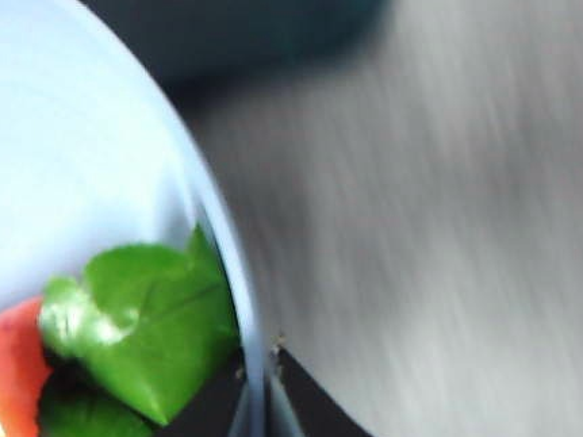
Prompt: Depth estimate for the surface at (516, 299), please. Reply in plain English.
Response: The camera sees the surface at (516, 299) at a depth of 167 millimeters.

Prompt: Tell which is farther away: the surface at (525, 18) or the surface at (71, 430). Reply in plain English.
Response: Between the surface at (71, 430) and the surface at (525, 18), the one that lies farther from the camera is the surface at (525, 18).

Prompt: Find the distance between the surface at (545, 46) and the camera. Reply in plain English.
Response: In this image, the depth of the surface at (545, 46) is roughly 163 millimeters.

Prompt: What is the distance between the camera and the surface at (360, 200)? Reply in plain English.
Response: From where the picture was taken, the surface at (360, 200) is about 184 millimeters away.

